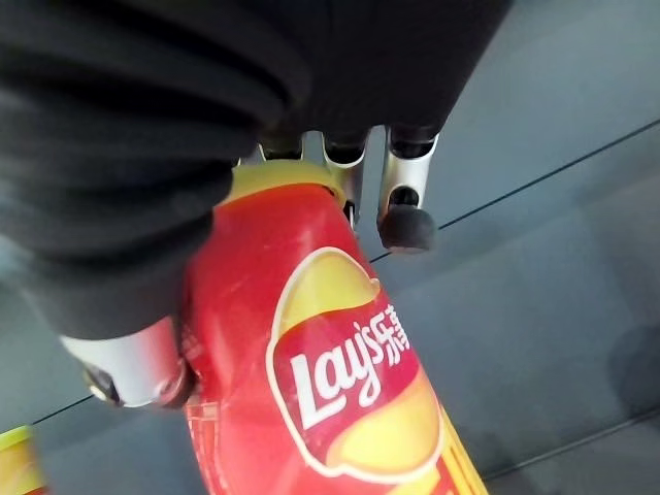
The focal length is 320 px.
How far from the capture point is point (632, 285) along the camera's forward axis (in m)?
0.241

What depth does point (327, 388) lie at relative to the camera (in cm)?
7.8

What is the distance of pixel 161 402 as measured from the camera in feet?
0.257

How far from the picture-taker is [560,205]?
9.96 inches

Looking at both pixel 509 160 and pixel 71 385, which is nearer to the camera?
pixel 509 160

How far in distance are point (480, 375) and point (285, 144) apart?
243 mm

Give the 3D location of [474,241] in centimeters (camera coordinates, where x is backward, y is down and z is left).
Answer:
(-26.4, -1.8, -13.0)

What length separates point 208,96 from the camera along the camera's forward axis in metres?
0.047

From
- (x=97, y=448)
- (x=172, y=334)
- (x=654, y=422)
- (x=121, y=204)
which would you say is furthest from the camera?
(x=97, y=448)

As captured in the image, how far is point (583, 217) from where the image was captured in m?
0.250

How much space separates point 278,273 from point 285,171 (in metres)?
0.032

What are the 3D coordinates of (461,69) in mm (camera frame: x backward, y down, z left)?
(-67, -40, -30)

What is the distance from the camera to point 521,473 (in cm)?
24.6

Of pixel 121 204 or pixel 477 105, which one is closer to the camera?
pixel 121 204

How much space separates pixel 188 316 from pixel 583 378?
291 mm

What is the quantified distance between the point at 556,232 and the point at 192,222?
0.285 m

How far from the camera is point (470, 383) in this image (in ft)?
0.849

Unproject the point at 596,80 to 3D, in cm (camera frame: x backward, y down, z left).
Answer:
(-25.4, -14.4, -22.2)

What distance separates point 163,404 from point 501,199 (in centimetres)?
27.6

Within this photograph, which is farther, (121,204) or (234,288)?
(234,288)

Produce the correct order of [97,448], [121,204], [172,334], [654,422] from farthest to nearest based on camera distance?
[97,448]
[654,422]
[172,334]
[121,204]

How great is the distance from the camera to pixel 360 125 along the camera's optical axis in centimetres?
8.3
